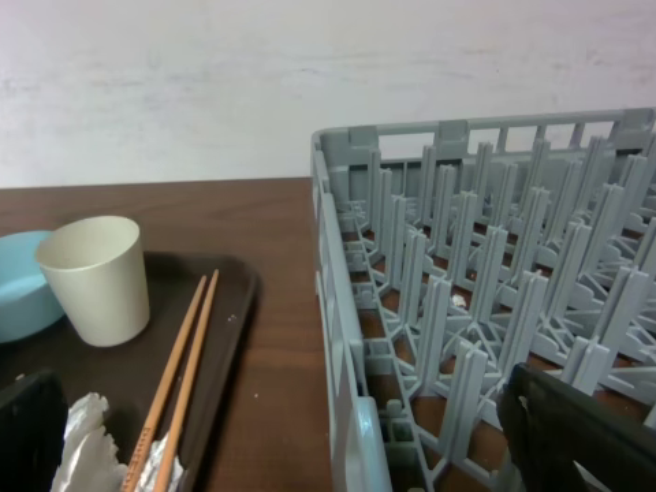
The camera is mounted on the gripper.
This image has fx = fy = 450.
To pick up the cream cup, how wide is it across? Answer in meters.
0.063 meters
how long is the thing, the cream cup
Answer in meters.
0.101 meters
